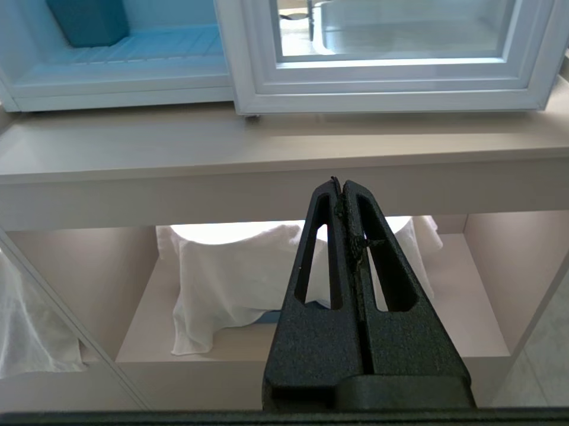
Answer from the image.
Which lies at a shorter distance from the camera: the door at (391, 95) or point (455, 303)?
The door at (391, 95) is closer.
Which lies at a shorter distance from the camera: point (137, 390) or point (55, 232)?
Point (55, 232) is closer.
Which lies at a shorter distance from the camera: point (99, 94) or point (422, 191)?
Point (422, 191) is closer.
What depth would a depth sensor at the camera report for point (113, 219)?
Roughly 53.5 cm.
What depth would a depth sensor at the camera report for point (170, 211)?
It's roughly 51.6 cm from the lens.
